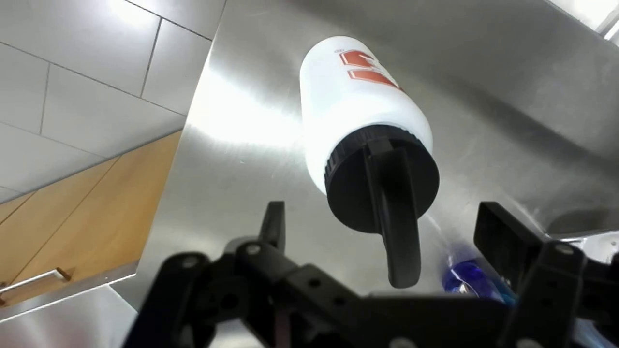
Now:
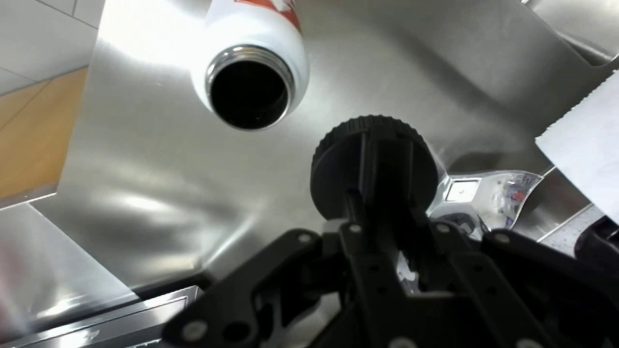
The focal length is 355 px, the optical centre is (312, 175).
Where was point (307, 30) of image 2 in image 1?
hidden
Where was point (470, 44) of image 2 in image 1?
[564, 98]
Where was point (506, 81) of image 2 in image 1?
[606, 132]
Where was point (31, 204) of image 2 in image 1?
[110, 286]
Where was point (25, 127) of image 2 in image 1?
[99, 204]
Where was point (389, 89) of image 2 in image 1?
[475, 150]
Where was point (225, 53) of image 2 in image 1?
[352, 137]
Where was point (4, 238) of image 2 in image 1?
[81, 320]
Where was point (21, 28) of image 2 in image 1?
[97, 114]
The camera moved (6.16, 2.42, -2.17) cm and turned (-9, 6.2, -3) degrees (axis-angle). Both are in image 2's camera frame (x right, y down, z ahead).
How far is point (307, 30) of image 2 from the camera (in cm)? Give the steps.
Same point in image 1: hidden, so can't triangulate
Estimated depth ≈ 45.3 cm
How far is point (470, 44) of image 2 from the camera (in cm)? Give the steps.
Same point in image 1: (564, 98)
Lens distortion: small
With the camera's turn undone = (564, 98) rotated by (9, -6.2, 3) degrees = (524, 57)
Parallax in x = 524 - 470 = 54 px
Pixels from centre = 524 - 312 = 212 px
Depth = (focal length * move right - pixels from centre * move ahead) / parallax = (355 * 6.16 - 212 * (-2.17)) / 54 = (2186.8 - (-460.04)) / 54 = 2646.84 / 54 = 49.0 cm
